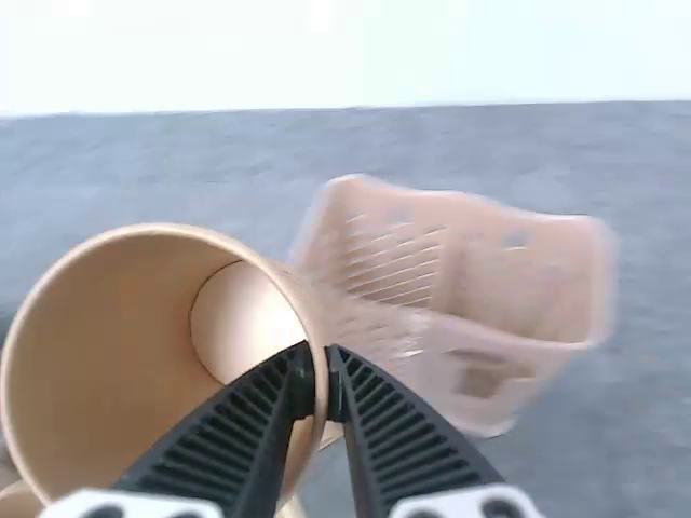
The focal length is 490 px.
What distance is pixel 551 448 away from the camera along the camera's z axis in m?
0.340

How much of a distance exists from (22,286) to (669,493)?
520mm

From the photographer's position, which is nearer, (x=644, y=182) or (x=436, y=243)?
(x=436, y=243)

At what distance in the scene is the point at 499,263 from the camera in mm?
304

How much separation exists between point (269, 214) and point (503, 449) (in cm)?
27.6

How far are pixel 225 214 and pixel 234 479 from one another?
15.40 inches

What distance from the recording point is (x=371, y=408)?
101mm

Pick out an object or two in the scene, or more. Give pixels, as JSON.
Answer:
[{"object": "brown paper cup", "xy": [131, 357]}, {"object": "basket", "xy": [464, 292]}]

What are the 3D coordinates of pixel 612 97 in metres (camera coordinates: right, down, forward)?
(0.298, -0.188, 0.567)

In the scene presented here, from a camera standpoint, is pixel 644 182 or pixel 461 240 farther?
pixel 644 182

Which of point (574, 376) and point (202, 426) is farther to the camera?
point (574, 376)

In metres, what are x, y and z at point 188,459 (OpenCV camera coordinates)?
(-0.029, 0.035, 0.085)

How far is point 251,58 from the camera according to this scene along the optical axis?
52.0 centimetres

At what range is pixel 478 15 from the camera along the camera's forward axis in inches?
19.14

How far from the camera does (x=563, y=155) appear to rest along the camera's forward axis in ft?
1.625

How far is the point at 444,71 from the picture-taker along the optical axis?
0.537 meters

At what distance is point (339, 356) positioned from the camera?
12.0 cm

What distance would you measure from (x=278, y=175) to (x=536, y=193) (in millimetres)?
250
